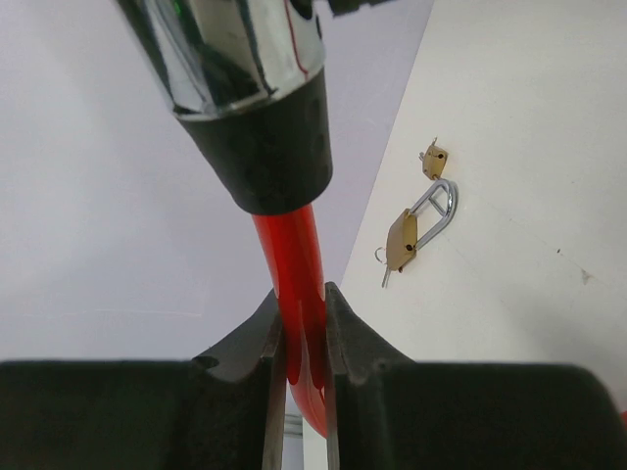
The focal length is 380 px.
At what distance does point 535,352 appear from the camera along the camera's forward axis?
8.33 inches

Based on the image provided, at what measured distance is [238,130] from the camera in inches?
2.39

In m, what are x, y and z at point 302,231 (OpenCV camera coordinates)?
(-0.003, -0.002, 0.081)

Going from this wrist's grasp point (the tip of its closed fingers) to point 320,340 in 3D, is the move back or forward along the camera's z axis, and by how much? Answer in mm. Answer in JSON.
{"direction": "back", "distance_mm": 44}

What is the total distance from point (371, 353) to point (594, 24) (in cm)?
25.5

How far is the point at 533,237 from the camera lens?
0.23 metres

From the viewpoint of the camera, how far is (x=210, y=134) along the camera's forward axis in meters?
0.06

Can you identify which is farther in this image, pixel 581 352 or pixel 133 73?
pixel 133 73

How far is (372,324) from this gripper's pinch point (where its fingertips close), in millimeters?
349

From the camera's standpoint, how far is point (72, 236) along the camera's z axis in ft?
2.01

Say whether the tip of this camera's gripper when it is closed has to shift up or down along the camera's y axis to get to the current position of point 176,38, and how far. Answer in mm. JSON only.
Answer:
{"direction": "up", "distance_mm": 46}

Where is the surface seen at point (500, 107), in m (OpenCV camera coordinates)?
(0.146, -0.106, 0.299)

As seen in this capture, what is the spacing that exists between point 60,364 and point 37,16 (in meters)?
0.64

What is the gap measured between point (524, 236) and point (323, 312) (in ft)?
0.63

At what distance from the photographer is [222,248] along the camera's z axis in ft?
2.11

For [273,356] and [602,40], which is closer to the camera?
[273,356]

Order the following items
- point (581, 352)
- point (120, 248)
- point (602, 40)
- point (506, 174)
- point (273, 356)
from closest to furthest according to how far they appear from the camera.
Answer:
point (273, 356)
point (581, 352)
point (602, 40)
point (506, 174)
point (120, 248)

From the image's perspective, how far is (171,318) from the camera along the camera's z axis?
0.69 meters

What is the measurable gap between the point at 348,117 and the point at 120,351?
1.949 ft

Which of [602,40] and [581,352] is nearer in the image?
[581,352]

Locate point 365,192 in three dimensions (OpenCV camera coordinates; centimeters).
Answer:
(8.1, -7.9, 61.8)

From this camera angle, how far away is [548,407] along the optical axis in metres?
0.03

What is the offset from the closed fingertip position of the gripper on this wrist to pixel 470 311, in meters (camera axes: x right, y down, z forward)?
(0.118, 0.034, 0.131)

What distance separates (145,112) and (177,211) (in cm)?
15.6

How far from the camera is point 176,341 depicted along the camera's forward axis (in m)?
0.72

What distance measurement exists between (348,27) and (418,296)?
0.38 m

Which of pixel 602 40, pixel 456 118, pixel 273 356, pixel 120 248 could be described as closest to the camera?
pixel 273 356
